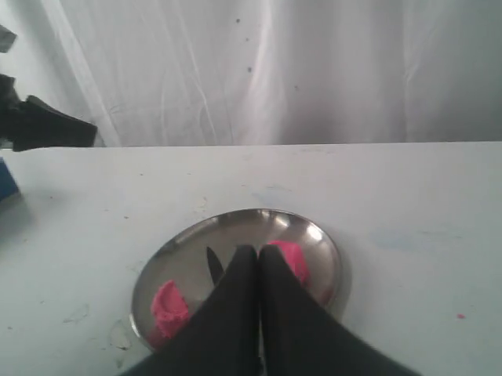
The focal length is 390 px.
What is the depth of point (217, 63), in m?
0.834
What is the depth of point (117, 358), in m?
0.429
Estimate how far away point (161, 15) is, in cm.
80.8
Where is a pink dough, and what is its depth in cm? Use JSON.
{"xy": [169, 309], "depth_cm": 43.4}
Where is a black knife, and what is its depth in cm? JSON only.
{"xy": [213, 262], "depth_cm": 52.2}
